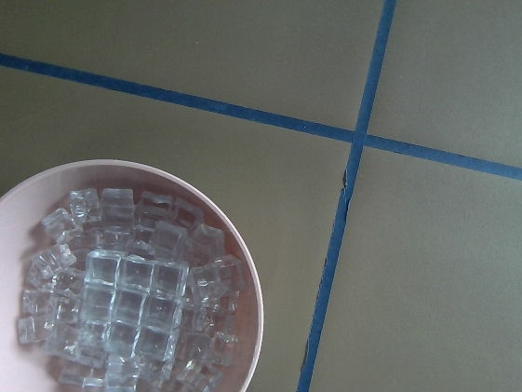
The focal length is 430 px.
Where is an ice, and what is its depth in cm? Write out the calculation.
Position in the image: (84, 200)
Edge pixels: (69, 209), (100, 203)
Size in the image = √((100 - 69)² + (209 - 203)²) = 32 px
Physical size ≈ 2.2 cm
Distance from the camera = focal length · physical size / size in the image = 430 · 2.2 / 32 = 29.6 cm
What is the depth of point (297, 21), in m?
0.367
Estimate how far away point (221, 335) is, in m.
0.327
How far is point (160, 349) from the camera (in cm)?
31.8
